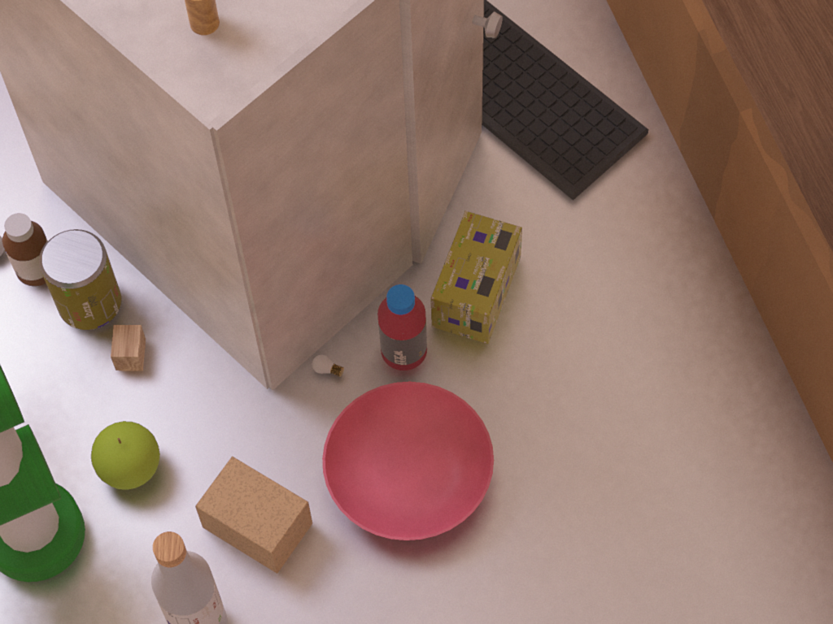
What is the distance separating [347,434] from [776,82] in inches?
53.21

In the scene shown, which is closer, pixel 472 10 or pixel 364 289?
pixel 472 10

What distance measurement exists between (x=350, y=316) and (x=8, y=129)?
49.4 cm

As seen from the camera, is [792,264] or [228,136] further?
[792,264]

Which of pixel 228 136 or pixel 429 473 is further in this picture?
pixel 429 473

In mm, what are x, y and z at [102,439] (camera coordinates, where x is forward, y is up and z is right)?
(2001, -136, -336)

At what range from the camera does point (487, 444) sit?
201.6cm

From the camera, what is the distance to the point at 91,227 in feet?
7.195

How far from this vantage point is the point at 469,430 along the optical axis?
2.039m

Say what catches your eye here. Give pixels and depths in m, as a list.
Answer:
- box [254, 514]: 1.955 m

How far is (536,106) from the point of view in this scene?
7.340ft

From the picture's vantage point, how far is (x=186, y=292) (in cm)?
206.8

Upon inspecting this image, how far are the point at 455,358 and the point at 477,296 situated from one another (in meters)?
0.086

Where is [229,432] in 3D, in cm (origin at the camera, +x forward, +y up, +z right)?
(206.9, -13.4, -20.6)

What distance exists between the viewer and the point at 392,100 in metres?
1.839

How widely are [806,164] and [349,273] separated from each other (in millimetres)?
1225

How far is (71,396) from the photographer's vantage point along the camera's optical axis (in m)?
2.094

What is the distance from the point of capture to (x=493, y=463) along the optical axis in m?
2.003
